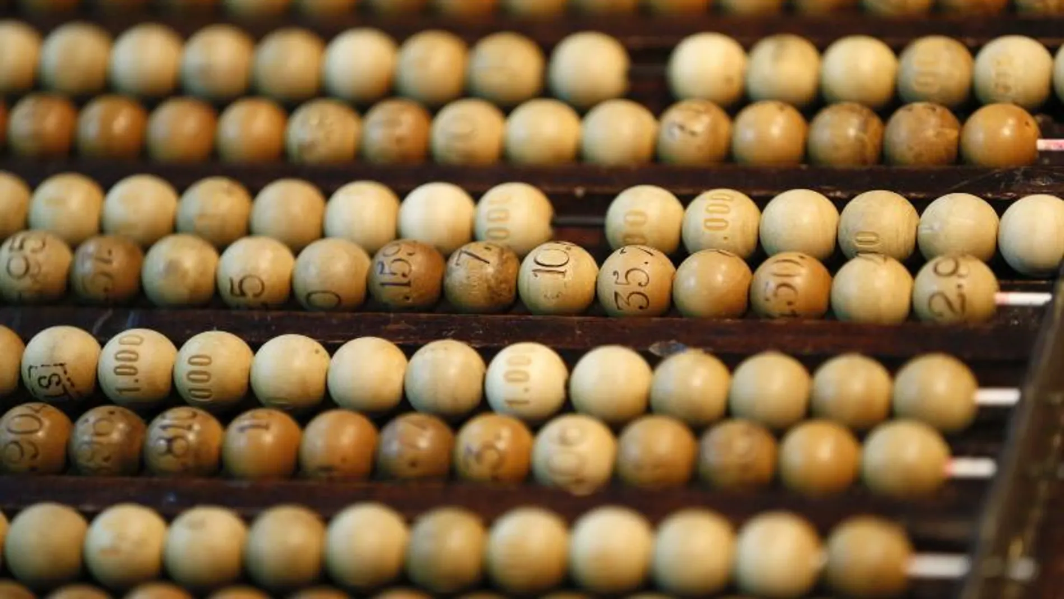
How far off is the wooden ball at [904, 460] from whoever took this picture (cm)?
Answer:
Around 52.8cm
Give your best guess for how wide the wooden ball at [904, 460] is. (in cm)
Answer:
Around 1.9cm
